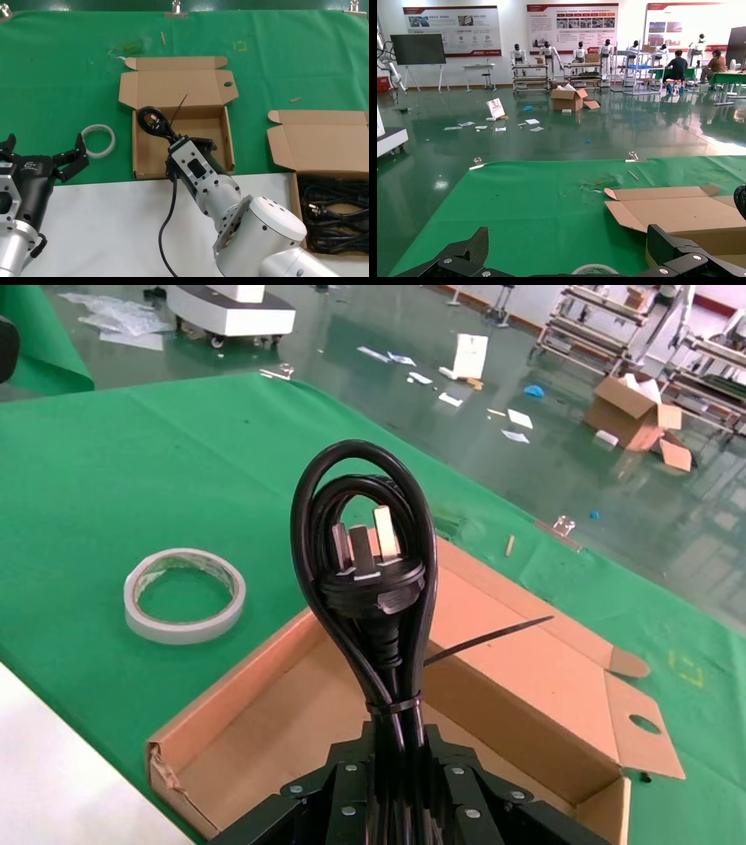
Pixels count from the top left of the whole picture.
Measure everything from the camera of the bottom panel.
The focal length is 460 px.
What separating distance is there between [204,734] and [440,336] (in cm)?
519.6

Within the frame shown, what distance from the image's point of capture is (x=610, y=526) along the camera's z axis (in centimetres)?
276.0

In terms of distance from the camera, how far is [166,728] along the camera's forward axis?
0.774ft

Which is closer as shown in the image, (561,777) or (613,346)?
(561,777)

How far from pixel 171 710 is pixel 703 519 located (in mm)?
3995

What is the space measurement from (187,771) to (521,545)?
47.2cm

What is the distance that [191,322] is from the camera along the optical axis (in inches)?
97.34

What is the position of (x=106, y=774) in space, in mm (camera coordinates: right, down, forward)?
(-151, 116, 254)

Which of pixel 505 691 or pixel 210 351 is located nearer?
pixel 505 691

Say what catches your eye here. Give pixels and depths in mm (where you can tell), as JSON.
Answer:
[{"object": "cable", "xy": [367, 578]}, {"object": "box", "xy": [281, 718], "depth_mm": 312}]

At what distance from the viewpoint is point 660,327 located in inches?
208.13

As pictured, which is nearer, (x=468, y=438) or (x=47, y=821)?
(x=47, y=821)

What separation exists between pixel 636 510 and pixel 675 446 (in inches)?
46.86

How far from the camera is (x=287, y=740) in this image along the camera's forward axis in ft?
0.99

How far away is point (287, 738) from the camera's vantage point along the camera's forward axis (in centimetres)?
30.3

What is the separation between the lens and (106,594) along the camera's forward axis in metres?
0.35

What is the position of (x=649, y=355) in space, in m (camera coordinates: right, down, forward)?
(3.381, -2.616, 5.566)

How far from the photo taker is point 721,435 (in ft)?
17.48
